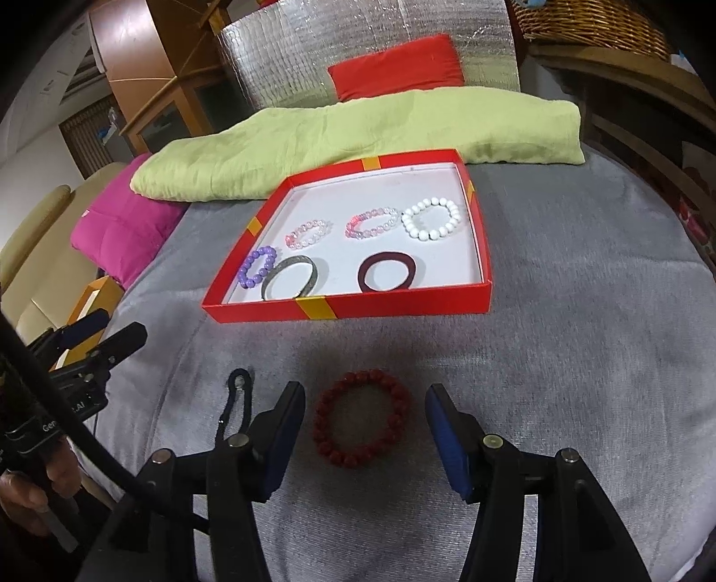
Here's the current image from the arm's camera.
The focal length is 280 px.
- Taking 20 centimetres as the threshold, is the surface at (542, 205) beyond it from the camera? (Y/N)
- Y
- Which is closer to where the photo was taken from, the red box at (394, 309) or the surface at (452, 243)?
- The red box at (394, 309)
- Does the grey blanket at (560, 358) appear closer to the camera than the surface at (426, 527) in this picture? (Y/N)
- N
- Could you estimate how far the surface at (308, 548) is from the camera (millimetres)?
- About 121 millimetres
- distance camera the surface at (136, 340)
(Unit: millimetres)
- About 145 millimetres
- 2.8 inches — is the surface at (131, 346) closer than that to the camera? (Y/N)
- N
